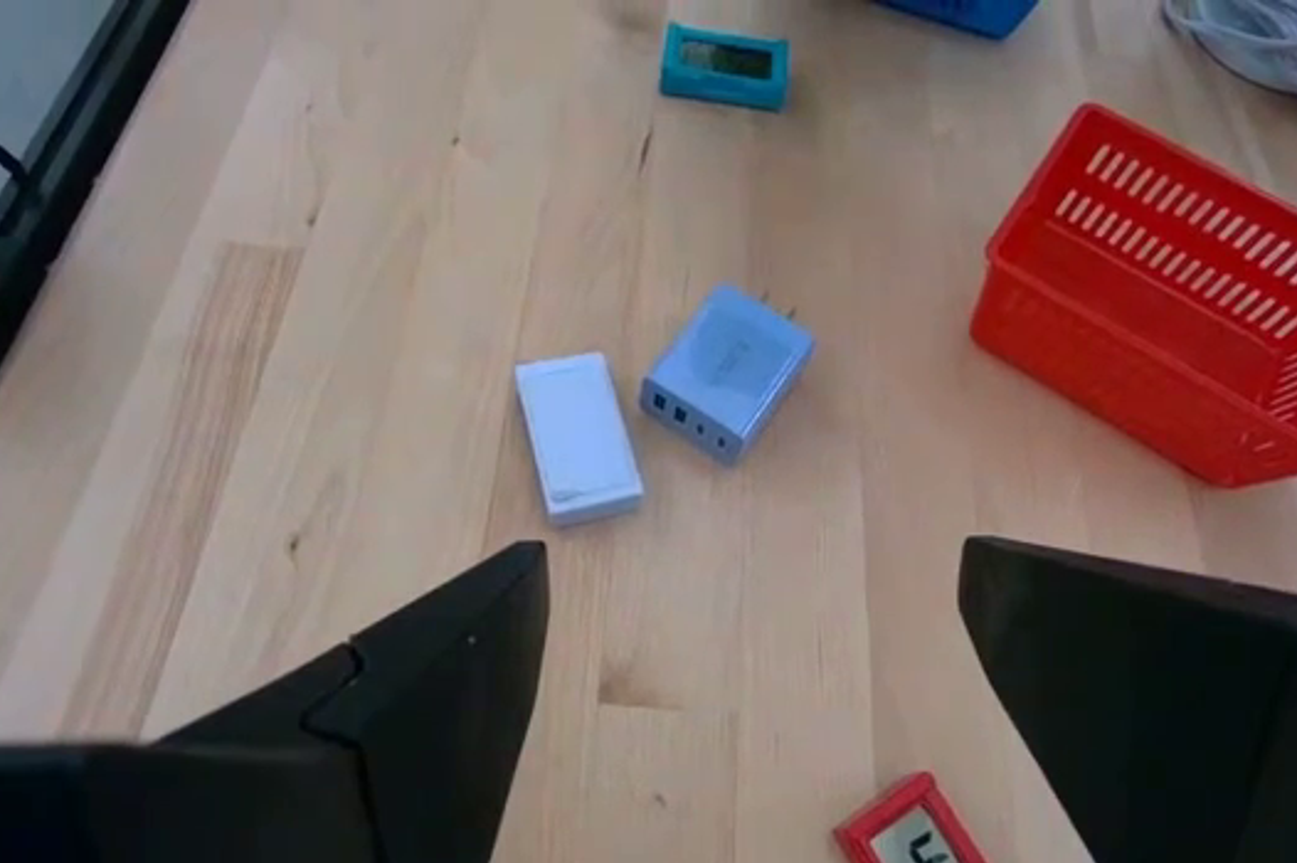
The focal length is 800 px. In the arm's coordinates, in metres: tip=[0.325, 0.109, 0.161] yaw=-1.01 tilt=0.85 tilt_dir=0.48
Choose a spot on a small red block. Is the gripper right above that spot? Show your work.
Small red block: at (920, 842)
Going straight down, the gripper lands at: (674, 745)
Offset right in the image ≈ 0.078 m
Offset up in the image ≈ -0.028 m
Image right, in the arm's axes = (cos(yaw), sin(yaw)) = (cos(-1.01), sin(-1.01)) = (0.532, -0.847)
Image up, in the arm's axes = (-sin(yaw), cos(yaw)) = (0.847, 0.532)
Move = offset right × image right + offset up × image up = 0.078 × (0.532, -0.847) + (-0.028) × (0.847, 0.532) = (0.018, -0.081) m
Target = tip + move = (0.325, 0.109) + (0.018, -0.081) = (0.343, 0.028) m
Length of the move = √(0.018² + (-0.081)²) = 0.083 m
Lined up (within 0.02 m)? 0.083 ≥ 0.02, so no
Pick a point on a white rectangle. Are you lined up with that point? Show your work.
White rectangle: at (575, 437)
Going straight down, the gripper lands at: (674, 745)
Offset right in the image ≈ -0.038 m
Offset up in the image ≈ 0.104 m
Image right, in the arm's axes = (cos(yaw), sin(yaw)) = (cos(-1.01), sin(-1.01)) = (0.532, -0.847)
Image up, in the arm's axes = (-sin(yaw), cos(yaw)) = (0.847, 0.532)
Move = offset right × image right + offset up × image up = -0.038 × (0.532, -0.847) + 0.104 × (0.847, 0.532) = (0.068, 0.088) m
Target = tip + move = (0.325, 0.109) + (0.068, 0.088) = (0.393, 0.197) m
Length of the move = √(0.068² + 0.088²) = 0.111 m
Lined up (within 0.02 m)? 0.111 ≥ 0.02, so no
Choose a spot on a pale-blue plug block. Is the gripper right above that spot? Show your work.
Pale-blue plug block: at (723, 378)
Going straight down, the gripper lands at: (674, 745)
Offset right in the image ≈ 0.014 m
Offset up in the image ≈ 0.126 m
Image right, in the arm's axes = (cos(yaw), sin(yaw)) = (cos(-1.01), sin(-1.01)) = (0.532, -0.847)
Image up, in the arm's axes = (-sin(yaw), cos(yaw)) = (0.847, 0.532)
Move = offset right × image right + offset up × image up = 0.014 × (0.532, -0.847) + 0.126 × (0.847, 0.532) = (0.114, 0.055) m
Target = tip + move = (0.325, 0.109) + (0.114, 0.055) = (0.439, 0.164) m
Length of the move = √(0.114² + 0.055²) = 0.127 m
Lined up (within 0.02 m)? 0.127 ≥ 0.02, so no
